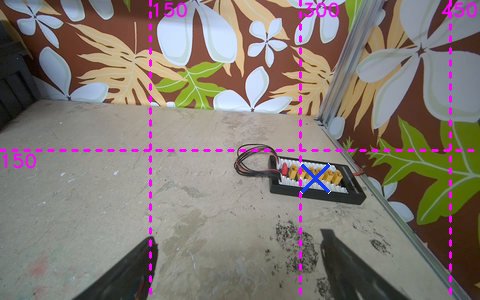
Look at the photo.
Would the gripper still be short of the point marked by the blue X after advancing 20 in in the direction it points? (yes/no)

No.

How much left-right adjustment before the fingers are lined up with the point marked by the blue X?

Right by 4.8 in.

